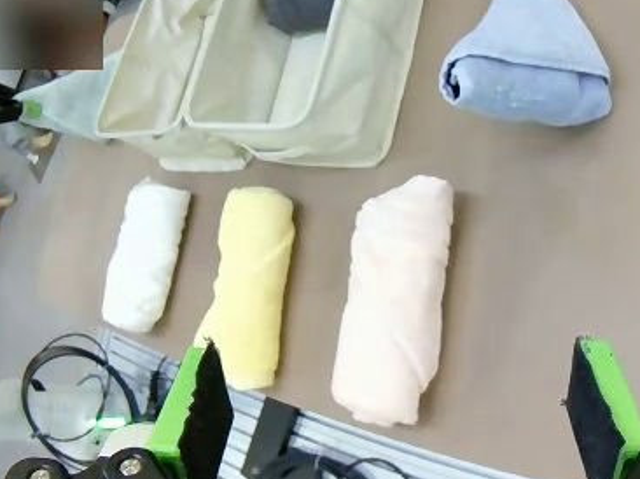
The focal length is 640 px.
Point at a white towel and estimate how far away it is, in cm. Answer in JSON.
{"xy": [390, 338], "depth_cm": 57.0}
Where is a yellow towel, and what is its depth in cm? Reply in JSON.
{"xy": [242, 322], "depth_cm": 68.2}
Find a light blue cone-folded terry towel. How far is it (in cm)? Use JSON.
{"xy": [530, 63], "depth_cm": 50.9}
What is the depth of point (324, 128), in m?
0.634
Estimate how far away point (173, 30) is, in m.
0.960
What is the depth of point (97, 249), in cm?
101.0
